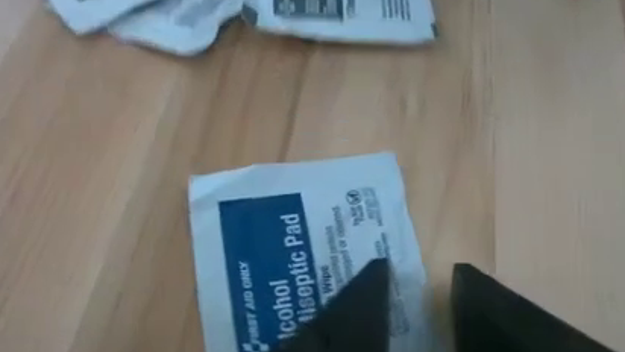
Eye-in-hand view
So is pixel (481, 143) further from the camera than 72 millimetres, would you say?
Yes.
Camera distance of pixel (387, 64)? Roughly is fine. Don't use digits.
Ninety-eight millimetres.
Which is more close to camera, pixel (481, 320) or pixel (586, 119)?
Pixel (481, 320).
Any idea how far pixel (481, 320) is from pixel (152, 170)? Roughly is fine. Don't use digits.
Sixty millimetres.
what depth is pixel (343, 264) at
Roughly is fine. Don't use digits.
Eighty-one millimetres.
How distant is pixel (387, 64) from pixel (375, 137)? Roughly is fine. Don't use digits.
Seventeen millimetres.
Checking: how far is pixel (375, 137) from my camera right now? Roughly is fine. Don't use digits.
Ninety-one millimetres.
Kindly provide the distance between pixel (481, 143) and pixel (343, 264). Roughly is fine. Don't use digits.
Thirty-five millimetres.
